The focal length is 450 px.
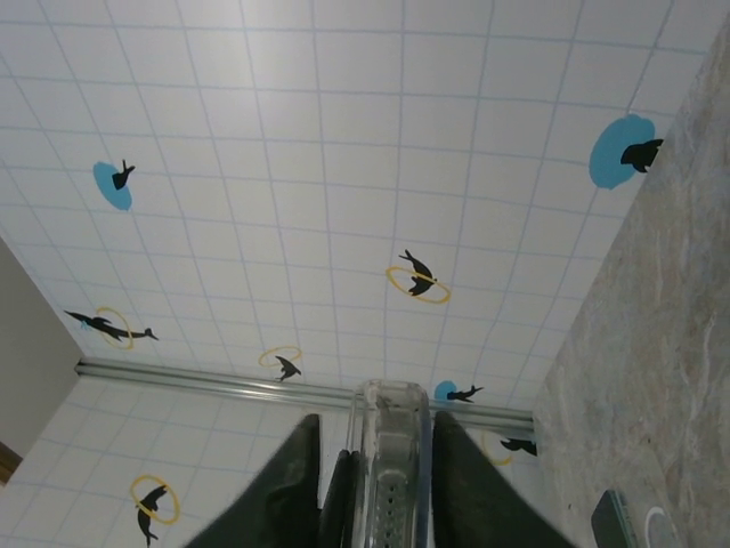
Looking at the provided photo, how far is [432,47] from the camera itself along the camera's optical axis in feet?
1.464

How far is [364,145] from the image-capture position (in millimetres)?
533

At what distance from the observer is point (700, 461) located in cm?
35.1

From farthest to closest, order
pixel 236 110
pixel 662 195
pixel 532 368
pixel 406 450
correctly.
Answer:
pixel 532 368 > pixel 236 110 > pixel 662 195 > pixel 406 450

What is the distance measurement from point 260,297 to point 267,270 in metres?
0.071

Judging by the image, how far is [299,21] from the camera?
1.468ft

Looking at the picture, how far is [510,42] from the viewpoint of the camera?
0.432 meters

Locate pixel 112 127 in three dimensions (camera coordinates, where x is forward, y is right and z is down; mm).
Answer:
(564, -328, -188)

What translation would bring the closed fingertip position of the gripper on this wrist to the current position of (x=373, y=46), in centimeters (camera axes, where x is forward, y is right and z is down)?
(35.9, 0.2, -26.8)

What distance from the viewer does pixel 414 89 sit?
0.478 metres

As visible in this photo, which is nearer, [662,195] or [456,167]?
[662,195]

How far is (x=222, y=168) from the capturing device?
23.04 inches

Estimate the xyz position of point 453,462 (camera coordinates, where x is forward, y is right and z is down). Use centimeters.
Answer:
(7.1, 1.3, 3.0)

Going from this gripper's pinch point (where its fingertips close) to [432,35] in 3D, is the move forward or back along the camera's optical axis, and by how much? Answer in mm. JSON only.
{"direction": "forward", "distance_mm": 344}

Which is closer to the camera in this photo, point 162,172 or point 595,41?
point 595,41

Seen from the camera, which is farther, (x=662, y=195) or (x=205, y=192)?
(x=205, y=192)

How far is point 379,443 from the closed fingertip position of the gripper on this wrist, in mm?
1

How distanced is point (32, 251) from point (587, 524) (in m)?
0.939

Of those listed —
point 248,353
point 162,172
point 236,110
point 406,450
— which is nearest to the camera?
point 406,450

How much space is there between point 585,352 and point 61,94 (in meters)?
0.752

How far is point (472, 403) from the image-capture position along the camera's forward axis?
0.884 metres

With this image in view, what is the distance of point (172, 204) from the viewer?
640 millimetres

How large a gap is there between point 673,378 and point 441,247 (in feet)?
1.028

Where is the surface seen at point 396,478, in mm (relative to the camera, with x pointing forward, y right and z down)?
(93, 6, 43)

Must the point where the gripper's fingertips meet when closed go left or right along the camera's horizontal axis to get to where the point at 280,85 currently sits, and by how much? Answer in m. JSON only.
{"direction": "left", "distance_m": 0.102}

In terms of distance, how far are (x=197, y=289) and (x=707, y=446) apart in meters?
0.705

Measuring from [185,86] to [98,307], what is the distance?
0.524m
